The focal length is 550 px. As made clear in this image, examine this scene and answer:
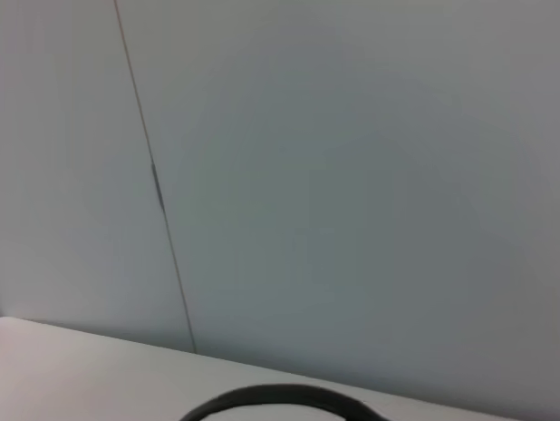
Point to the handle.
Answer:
(276, 395)

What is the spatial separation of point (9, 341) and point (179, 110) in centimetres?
41.6

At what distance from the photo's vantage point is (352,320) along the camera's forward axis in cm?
48.1

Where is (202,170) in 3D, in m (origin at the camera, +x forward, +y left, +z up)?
(0.527, 0.074, 0.039)

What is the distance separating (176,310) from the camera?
0.608 m

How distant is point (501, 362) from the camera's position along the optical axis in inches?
16.41

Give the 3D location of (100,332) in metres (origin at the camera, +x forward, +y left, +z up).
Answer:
(0.699, 0.227, -0.154)

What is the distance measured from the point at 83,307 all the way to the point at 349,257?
0.398 meters

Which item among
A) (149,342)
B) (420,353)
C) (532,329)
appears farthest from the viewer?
(149,342)

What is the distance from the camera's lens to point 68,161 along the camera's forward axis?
634 millimetres

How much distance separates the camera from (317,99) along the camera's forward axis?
0.438 metres

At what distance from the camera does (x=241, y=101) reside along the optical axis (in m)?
0.479

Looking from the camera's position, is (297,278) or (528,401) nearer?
(528,401)

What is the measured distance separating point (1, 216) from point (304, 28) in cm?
52.3

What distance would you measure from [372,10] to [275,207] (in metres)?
0.184

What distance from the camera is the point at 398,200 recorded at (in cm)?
42.5

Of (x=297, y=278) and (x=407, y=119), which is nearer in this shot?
(x=407, y=119)

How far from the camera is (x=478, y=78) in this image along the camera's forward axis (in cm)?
36.9
